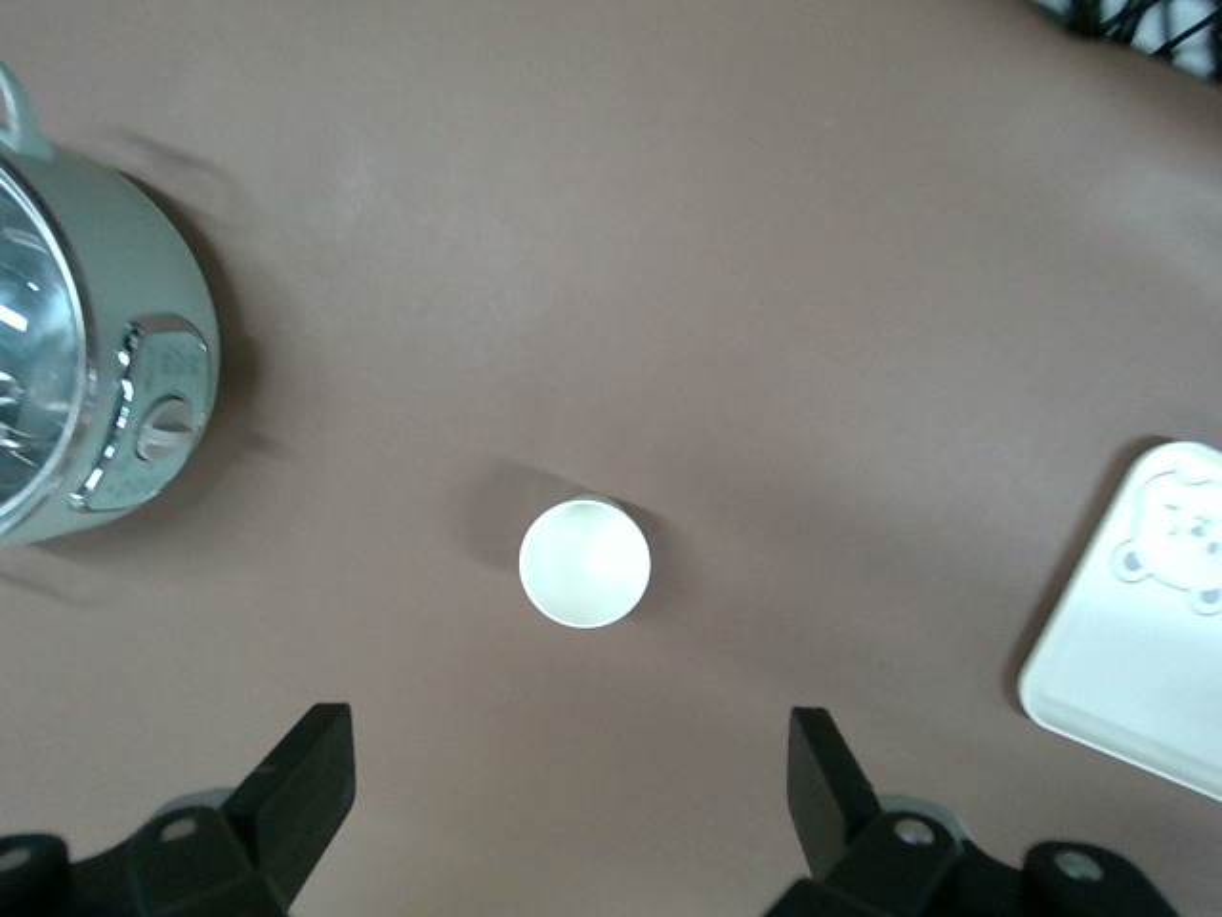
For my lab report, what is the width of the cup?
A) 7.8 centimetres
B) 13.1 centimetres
A
